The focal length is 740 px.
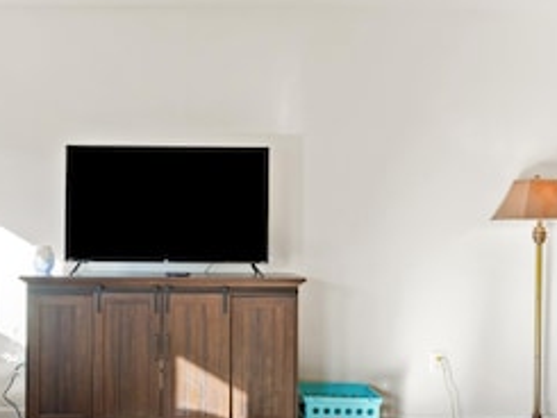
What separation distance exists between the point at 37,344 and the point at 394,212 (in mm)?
2219

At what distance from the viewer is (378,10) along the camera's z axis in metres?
4.57

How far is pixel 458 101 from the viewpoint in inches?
183

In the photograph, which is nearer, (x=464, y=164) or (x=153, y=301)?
(x=153, y=301)

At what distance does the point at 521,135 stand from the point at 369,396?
1803 mm

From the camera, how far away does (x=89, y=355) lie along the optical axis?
383 cm

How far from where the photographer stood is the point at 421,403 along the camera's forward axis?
180 inches

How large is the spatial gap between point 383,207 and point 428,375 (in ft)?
3.38

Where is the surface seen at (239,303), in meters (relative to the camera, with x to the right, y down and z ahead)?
(-0.22, 0.51, 3.96)

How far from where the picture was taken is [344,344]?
4509mm

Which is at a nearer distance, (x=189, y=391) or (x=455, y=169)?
(x=189, y=391)

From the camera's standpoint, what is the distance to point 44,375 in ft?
12.4

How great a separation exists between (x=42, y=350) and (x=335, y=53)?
2.43 m

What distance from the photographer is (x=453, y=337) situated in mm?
4616

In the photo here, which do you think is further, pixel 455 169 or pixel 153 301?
pixel 455 169

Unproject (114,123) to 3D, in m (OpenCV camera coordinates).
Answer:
(-0.98, -0.51, 4.31)

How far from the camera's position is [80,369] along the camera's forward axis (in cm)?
382

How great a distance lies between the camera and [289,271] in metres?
4.46

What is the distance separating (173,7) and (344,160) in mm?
1358

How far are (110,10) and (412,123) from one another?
1.93 m

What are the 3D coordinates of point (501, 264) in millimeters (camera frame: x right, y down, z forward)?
(1282, 334, 4680)
